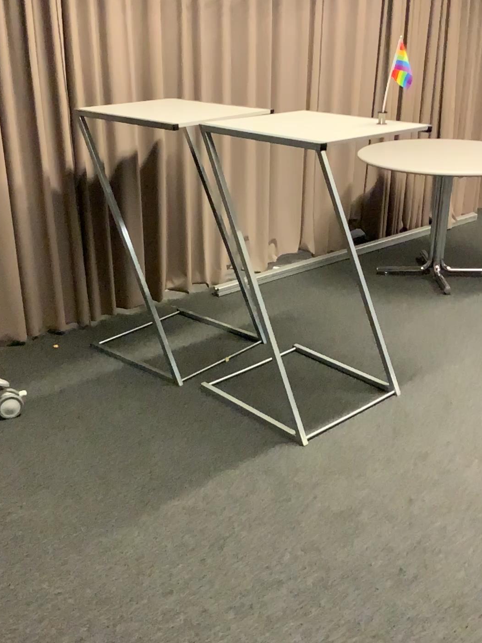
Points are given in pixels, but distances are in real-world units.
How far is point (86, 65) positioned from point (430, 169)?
1747mm

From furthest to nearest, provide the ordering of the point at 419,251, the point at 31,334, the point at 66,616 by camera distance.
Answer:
the point at 419,251
the point at 31,334
the point at 66,616

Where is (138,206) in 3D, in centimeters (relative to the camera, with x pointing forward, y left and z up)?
(368, 52, 58)

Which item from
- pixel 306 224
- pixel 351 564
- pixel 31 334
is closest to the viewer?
pixel 351 564

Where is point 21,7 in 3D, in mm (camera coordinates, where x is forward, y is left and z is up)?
(3001, 918, 1312)

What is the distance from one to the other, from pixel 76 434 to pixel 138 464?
0.32 m

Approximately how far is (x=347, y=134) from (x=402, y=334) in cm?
137

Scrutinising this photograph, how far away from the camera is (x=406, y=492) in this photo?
2439 mm

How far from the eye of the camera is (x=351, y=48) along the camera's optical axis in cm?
431

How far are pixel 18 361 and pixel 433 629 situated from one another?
2.12 m

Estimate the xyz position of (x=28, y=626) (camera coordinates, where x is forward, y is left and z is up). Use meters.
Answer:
(1.89, 0.55, -0.78)

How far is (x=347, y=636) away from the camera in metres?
1.88

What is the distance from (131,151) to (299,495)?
1.98 meters

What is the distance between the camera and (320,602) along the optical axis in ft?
6.52

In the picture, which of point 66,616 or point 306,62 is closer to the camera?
point 66,616

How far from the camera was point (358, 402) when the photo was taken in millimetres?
2969

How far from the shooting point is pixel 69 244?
11.6 ft

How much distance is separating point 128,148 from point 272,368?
1325 mm

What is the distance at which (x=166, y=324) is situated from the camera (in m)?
3.72

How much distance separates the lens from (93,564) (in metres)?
2.11

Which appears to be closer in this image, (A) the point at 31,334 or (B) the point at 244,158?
(A) the point at 31,334

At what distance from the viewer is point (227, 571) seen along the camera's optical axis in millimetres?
2089

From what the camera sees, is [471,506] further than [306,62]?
No
